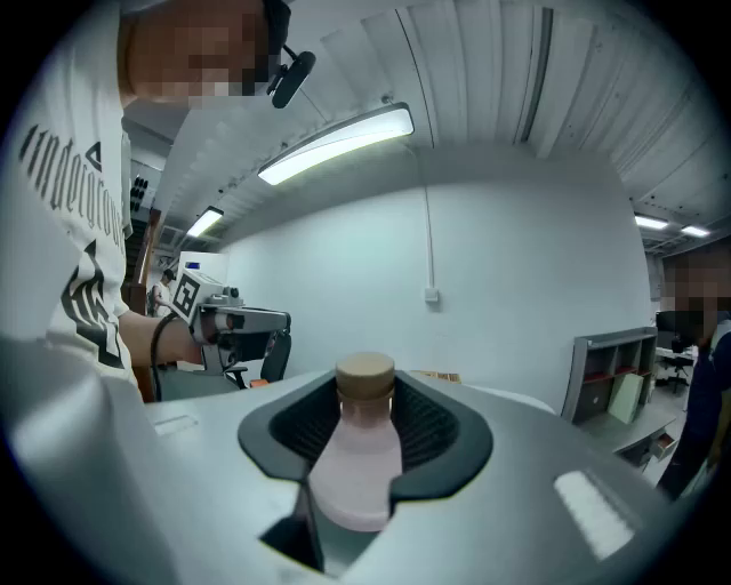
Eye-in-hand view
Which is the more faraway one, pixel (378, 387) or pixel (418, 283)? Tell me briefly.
The more distant is pixel (418, 283).
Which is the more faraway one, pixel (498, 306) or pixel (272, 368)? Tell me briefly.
The more distant is pixel (272, 368).
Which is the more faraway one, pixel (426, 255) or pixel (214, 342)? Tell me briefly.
The more distant is pixel (426, 255).
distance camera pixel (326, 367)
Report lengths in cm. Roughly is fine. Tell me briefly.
About 141 centimeters.
